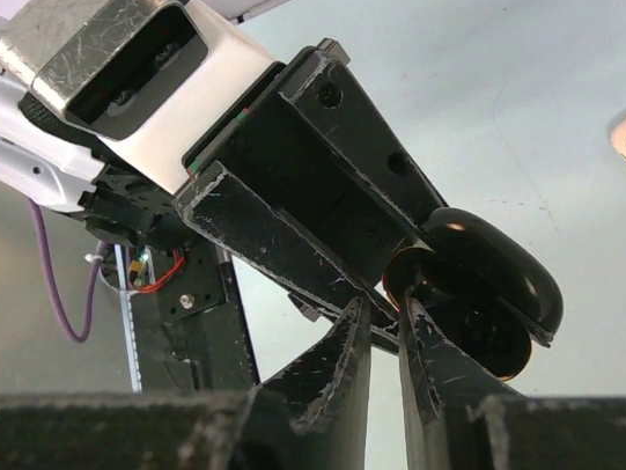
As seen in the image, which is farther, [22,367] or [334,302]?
[22,367]

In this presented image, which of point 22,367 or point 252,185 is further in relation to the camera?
point 22,367

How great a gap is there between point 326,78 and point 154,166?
64 mm

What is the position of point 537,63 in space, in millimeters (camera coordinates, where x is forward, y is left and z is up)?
(481, -227, 175)

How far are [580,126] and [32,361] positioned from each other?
2.034 ft

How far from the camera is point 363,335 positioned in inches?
4.38

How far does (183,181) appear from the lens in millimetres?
179

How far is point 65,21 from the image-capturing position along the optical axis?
126mm

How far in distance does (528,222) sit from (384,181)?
0.32 meters

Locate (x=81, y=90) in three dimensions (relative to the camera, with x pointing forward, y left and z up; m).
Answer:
(0.127, 0.054, 0.034)

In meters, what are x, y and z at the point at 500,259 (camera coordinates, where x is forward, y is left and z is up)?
(0.138, -0.054, -0.007)

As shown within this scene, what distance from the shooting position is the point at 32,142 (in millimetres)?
296

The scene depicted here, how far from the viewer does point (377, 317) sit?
6.48 inches

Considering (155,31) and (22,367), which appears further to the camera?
(22,367)

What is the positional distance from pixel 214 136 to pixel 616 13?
1.596 ft

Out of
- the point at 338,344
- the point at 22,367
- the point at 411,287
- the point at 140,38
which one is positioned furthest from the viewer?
the point at 22,367

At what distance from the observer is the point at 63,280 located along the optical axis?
0.60 meters

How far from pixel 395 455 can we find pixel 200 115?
352 mm

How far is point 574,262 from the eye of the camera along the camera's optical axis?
41.0cm

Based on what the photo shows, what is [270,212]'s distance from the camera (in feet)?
0.54

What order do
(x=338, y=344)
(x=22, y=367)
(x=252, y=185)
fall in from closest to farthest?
(x=338, y=344) < (x=252, y=185) < (x=22, y=367)

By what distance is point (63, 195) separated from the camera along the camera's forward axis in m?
0.40

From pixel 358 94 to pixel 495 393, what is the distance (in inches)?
4.37
